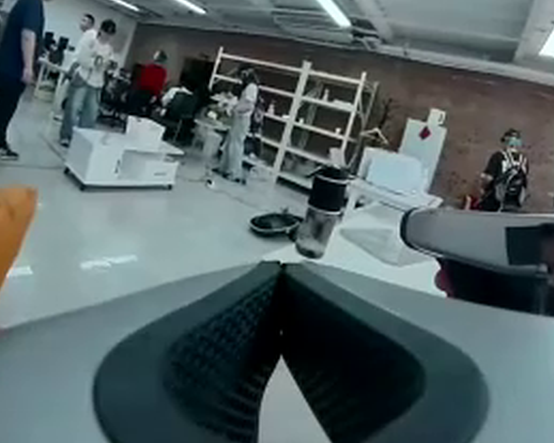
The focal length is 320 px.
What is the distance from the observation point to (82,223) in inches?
83.60

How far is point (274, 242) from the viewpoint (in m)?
2.969

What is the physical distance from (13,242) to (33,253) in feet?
4.971

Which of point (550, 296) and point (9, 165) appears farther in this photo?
point (9, 165)

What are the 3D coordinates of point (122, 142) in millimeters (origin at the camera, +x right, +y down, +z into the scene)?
(-1383, -643, 2668)

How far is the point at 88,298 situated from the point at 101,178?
1.383m

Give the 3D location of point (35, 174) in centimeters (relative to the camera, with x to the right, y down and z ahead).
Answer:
(-206.2, -27.2, 240.4)

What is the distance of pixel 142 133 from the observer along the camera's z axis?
2.818 meters

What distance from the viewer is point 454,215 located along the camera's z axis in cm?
17.3

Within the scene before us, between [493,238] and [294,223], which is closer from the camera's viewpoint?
[493,238]

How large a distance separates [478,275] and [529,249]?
0.035m

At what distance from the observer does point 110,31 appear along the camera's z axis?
299.6 centimetres

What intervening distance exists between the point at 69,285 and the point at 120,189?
1496mm

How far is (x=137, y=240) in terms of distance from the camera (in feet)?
7.355

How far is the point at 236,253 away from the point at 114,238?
2.953 ft

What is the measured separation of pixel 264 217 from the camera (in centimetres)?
310.4

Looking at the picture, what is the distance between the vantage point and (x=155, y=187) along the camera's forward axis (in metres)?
3.212

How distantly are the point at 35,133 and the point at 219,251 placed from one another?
272.2 centimetres

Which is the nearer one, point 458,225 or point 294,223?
point 458,225

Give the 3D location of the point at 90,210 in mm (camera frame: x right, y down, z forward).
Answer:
(-1410, -15, 2322)

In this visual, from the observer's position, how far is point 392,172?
92.54 inches
